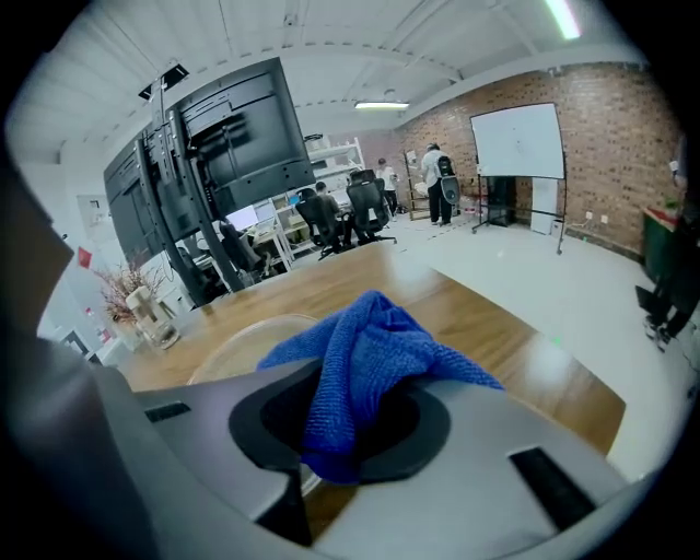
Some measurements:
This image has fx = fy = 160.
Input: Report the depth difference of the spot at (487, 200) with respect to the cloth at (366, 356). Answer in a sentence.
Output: The spot at (487, 200) is farther by 1.98 m.
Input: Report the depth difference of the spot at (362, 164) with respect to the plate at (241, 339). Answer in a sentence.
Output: The spot at (362, 164) is farther by 2.71 m.
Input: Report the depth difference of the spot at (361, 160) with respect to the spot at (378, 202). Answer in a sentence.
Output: The spot at (361, 160) is farther by 0.84 m.
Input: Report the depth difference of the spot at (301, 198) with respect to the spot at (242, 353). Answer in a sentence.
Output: The spot at (301, 198) is farther by 1.81 m.
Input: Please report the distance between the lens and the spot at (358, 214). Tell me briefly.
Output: Estimated at 2.15 m.
